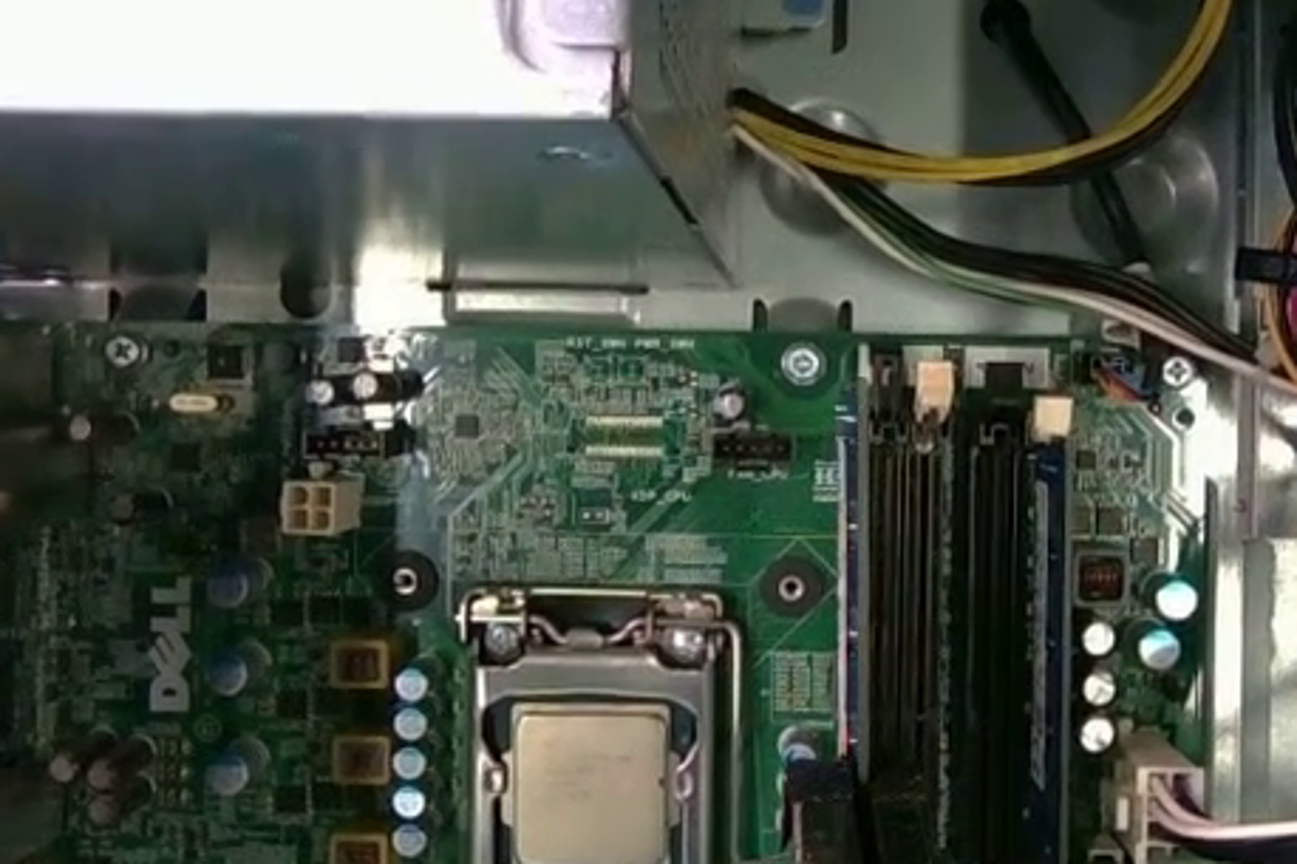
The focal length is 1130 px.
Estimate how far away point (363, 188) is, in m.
0.109
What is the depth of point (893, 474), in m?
0.212
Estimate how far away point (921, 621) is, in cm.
21.2
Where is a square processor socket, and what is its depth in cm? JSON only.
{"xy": [590, 808], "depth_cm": 21.1}
